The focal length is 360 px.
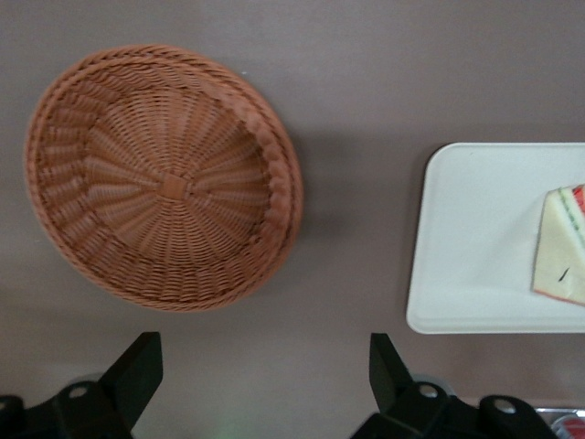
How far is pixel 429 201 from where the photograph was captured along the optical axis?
0.433 metres

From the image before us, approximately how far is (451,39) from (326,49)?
0.130 m

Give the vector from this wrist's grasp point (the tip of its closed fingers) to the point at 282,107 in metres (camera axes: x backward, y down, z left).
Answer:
(-0.231, -0.182, 0.001)

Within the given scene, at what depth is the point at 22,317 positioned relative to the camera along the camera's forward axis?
0.503 m

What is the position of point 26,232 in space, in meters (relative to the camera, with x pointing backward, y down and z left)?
(-0.454, 0.011, 0.345)

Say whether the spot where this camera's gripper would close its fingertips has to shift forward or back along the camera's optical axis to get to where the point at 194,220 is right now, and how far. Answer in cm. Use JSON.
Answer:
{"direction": "forward", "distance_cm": 26.8}

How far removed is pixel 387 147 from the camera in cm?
41.2

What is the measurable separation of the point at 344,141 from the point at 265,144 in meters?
0.094

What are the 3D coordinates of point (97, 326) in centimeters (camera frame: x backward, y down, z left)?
(-50.9, 14.8, 28.6)

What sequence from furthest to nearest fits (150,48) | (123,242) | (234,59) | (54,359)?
1. (54,359)
2. (123,242)
3. (234,59)
4. (150,48)

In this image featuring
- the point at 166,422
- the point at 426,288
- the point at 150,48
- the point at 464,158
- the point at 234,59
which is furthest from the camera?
the point at 166,422

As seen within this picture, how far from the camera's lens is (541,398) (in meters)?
0.559

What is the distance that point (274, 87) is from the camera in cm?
38.7

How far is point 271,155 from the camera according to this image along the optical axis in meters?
0.382

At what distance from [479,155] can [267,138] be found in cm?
24.9

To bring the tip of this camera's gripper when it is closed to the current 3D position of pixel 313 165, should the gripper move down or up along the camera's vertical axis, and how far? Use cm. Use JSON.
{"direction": "up", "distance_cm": 12.1}

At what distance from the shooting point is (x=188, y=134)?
1.293 feet

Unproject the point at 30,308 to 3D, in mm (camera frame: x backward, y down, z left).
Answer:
(-498, 119, 373)

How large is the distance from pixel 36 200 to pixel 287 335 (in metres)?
0.352

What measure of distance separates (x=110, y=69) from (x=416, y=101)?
0.316 m

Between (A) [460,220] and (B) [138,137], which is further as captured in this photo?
(A) [460,220]

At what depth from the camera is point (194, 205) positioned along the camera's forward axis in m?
0.424

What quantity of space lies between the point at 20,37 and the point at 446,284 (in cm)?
57.5

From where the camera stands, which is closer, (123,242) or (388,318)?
(123,242)

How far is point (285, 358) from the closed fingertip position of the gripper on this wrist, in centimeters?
39.5

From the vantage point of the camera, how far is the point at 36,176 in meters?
0.369

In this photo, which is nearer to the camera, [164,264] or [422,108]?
[422,108]
